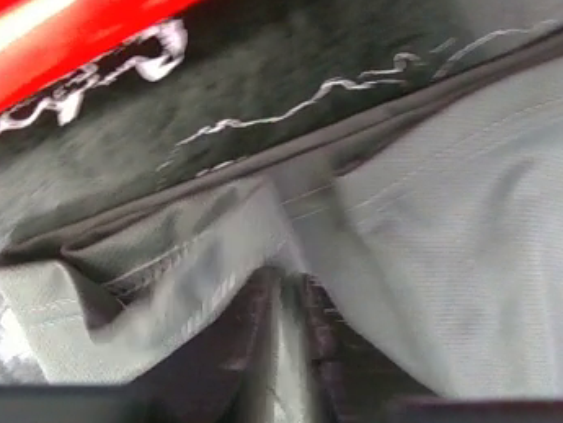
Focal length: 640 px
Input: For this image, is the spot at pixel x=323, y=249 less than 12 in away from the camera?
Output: yes
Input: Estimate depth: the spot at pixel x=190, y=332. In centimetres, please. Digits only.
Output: 20.6
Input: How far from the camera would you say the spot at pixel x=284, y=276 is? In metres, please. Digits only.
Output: 0.203
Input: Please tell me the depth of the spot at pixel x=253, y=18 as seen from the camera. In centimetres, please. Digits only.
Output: 18.3
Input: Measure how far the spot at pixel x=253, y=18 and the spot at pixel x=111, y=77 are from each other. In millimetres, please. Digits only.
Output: 44
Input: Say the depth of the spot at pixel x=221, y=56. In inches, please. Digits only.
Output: 7.3
